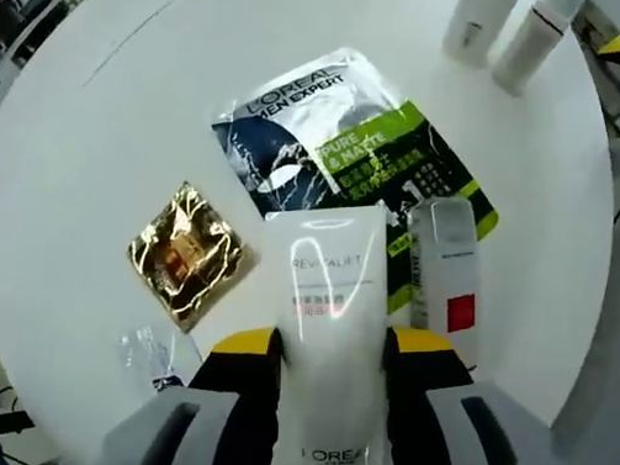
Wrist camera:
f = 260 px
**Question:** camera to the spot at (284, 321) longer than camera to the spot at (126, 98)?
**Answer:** Nope.

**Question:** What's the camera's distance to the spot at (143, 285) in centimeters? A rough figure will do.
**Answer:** 14 centimetres.

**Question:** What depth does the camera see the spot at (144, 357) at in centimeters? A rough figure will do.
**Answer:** 13 centimetres.

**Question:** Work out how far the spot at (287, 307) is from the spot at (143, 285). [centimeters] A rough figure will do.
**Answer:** 9 centimetres.

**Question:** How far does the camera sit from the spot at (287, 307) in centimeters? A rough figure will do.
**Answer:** 12 centimetres.

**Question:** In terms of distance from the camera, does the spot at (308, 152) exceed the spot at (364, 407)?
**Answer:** Yep.

